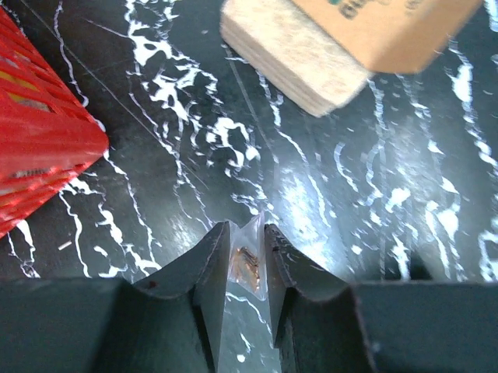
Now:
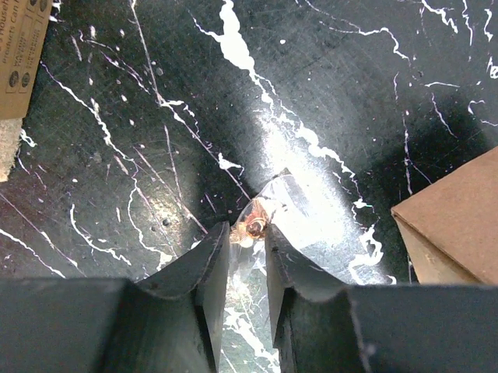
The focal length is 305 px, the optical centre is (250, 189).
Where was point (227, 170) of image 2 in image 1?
[433, 152]
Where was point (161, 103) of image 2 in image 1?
[414, 104]
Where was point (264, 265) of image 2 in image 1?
[431, 219]
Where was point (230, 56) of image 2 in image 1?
[458, 92]
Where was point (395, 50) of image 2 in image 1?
out of view
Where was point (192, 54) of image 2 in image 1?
[440, 84]
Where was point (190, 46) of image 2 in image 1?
[440, 80]
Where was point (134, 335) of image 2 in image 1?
on the gripper
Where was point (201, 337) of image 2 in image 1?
on the gripper
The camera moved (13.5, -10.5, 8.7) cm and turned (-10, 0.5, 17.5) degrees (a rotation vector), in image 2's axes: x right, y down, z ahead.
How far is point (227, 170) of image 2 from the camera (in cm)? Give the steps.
In image 1: (433, 152)
Lens distortion: small
With the camera's turn undone = (433, 152) rotated by (10, -0.5, -17.5) degrees = (410, 41)
Parallax in x = 410 - 227 = 183 px
Pixels from centre = 410 - 250 = 160 px
Depth = (focal length * move right - pixels from centre * move ahead) / parallax = (305 * 13.5 - 160 * 8.7) / 183 = (4117.5 - 1392) / 183 = 2725.5 / 183 = 14.9 cm
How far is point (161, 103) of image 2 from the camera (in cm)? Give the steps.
In image 1: (414, 104)
Lens distortion: small
With the camera's turn undone = (414, 104) rotated by (10, -0.5, -17.5) degrees = (380, -6)
Parallax in x = 380 - 161 = 219 px
Pixels from centre = 380 - 250 = 130 px
Depth = (focal length * move right - pixels from centre * move ahead) / parallax = (305 * 13.5 - 130 * 8.7) / 219 = (4117.5 - 1131) / 219 = 2986.5 / 219 = 13.6 cm
